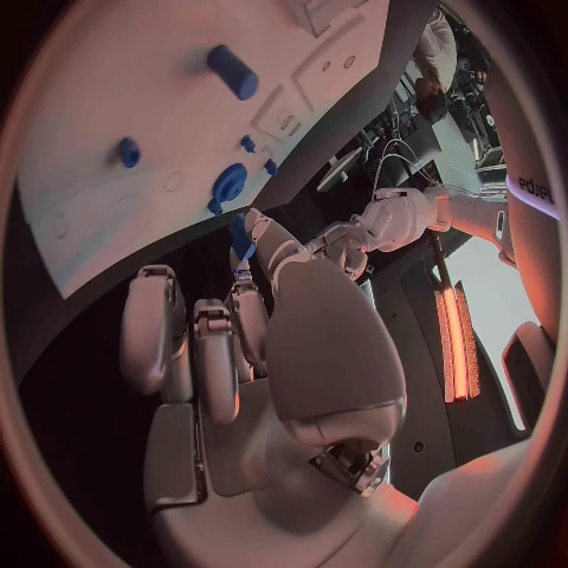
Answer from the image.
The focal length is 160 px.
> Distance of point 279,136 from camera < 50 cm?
Yes.
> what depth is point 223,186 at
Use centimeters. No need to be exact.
21 cm.
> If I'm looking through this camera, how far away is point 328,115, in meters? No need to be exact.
0.25 m.
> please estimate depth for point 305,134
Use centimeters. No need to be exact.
28 cm.
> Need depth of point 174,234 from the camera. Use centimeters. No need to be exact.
22 cm.
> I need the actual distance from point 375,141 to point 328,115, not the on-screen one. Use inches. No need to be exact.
49 in.
